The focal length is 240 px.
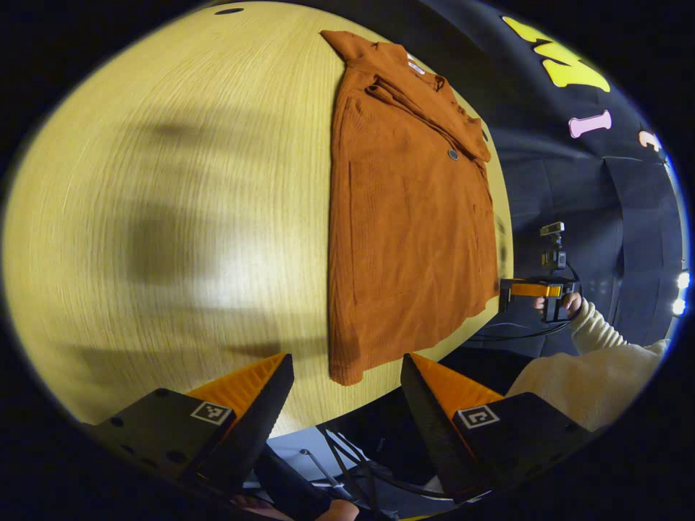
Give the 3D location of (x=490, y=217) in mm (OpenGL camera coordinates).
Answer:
(291, 102, -401)

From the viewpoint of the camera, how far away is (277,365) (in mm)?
121

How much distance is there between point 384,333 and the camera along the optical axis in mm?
202

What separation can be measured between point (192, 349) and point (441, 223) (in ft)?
0.961

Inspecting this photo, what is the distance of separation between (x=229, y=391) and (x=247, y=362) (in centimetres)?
4.8

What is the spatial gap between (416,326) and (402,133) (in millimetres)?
257

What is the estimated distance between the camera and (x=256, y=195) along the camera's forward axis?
14.5 centimetres

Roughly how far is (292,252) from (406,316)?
0.441 feet

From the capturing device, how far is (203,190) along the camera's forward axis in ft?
0.401

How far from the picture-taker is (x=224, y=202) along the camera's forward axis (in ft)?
0.433

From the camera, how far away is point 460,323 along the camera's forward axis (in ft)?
0.984

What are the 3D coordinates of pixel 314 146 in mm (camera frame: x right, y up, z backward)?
(-29, 110, -173)

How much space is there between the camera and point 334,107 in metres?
0.185

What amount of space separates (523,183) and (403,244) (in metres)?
1.117

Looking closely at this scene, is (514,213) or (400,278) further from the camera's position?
(514,213)

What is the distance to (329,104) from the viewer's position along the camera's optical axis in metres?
0.181

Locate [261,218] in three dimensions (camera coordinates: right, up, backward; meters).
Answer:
(-0.058, 0.033, -0.147)

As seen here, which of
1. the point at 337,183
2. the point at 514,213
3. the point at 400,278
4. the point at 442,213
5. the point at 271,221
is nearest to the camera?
the point at 271,221

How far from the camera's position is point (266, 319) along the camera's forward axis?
0.478 feet

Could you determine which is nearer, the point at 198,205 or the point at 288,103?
the point at 198,205

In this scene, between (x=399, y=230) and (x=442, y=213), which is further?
(x=442, y=213)

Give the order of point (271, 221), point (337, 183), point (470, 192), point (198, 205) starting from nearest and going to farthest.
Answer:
point (198, 205) < point (271, 221) < point (337, 183) < point (470, 192)

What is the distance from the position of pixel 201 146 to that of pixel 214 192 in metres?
0.044
